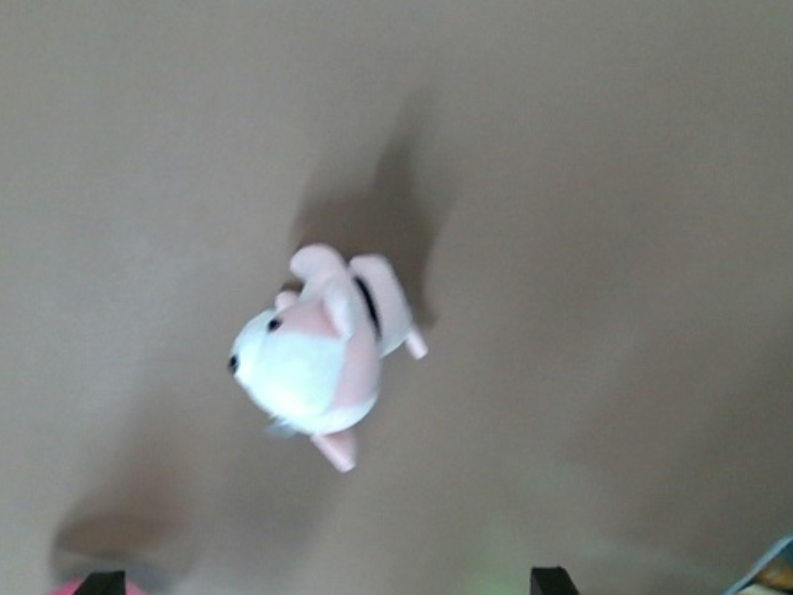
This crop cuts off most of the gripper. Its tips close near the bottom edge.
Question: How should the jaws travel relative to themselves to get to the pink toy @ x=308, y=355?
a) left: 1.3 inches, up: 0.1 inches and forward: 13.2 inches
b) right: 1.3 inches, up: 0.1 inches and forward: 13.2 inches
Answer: a)

